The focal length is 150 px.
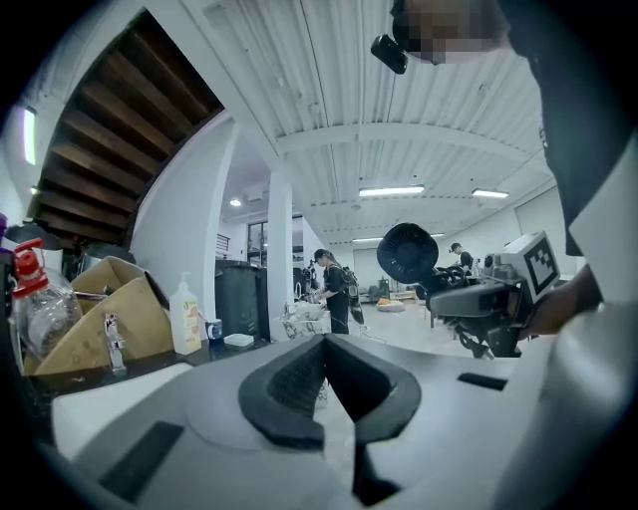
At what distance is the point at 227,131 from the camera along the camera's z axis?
3.442 feet

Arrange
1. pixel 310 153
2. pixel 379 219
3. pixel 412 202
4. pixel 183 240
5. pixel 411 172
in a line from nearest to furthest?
pixel 183 240
pixel 310 153
pixel 411 172
pixel 412 202
pixel 379 219

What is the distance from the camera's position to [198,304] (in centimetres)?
79.6

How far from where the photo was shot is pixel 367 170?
231.9 centimetres

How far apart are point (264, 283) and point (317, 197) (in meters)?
2.19

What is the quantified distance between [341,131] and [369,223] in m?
3.18

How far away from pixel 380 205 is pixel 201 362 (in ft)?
13.07

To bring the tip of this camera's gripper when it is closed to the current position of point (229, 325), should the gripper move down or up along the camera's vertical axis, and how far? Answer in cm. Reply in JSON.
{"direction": "down", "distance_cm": 50.3}

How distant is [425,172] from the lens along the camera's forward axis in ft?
7.34

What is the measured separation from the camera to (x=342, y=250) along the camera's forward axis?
4.74 metres

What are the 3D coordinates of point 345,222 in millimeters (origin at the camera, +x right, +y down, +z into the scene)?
(751, -999, 4317)

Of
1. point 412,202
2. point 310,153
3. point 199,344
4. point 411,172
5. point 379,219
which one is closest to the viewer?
point 199,344

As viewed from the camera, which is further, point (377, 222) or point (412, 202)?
point (377, 222)

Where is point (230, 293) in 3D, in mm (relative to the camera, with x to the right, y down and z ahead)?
(-737, 306, 1120)

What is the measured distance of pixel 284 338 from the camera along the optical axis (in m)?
1.12

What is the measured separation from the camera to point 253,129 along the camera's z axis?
1.20 m

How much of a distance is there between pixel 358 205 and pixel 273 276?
2.20 metres

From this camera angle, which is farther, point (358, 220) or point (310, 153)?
point (358, 220)

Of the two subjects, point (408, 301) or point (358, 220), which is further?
point (408, 301)

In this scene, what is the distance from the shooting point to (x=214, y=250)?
924mm

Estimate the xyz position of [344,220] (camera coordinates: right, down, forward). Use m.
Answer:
(0.705, -1.034, 4.217)

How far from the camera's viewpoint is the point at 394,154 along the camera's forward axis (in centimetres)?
191.4

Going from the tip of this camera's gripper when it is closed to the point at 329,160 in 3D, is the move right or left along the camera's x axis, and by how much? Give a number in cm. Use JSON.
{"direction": "right", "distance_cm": 14.0}

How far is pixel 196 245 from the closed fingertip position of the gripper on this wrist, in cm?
114.9

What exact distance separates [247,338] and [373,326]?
3251 millimetres

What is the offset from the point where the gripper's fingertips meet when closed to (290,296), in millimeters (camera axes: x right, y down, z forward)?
(-345, 408, 1570)

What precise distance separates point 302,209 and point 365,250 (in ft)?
8.08
